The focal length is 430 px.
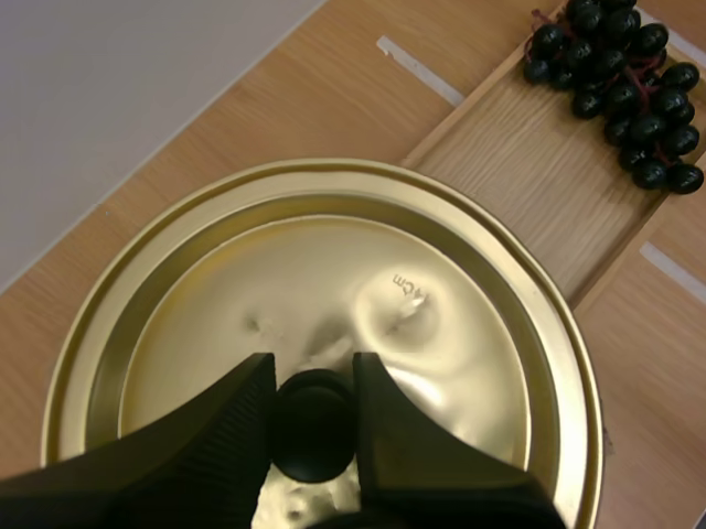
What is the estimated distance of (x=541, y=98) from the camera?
0.328 metres

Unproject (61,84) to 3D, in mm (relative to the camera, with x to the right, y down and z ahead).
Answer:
(-239, -143, 338)

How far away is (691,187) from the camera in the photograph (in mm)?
282

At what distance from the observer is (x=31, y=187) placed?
0.319 m

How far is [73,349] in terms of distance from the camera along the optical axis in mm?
136

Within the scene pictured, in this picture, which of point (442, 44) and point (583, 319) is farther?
point (442, 44)

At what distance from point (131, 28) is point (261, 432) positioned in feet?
1.227

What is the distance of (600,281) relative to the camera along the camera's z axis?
0.283m

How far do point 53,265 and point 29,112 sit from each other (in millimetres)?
128

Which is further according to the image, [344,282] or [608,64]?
[608,64]

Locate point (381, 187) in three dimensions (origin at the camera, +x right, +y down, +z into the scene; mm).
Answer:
(7, -25, 144)

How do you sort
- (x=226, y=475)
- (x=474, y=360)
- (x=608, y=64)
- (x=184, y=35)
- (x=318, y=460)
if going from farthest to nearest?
(x=184, y=35)
(x=608, y=64)
(x=474, y=360)
(x=318, y=460)
(x=226, y=475)

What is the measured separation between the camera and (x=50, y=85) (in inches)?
13.30

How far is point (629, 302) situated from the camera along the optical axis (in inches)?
11.97

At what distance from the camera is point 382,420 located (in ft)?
0.257

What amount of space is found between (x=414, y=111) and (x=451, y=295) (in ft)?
0.751

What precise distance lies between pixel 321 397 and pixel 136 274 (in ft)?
0.244

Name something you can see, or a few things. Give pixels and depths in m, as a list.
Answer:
- knob [313, 430]: 0.114 m
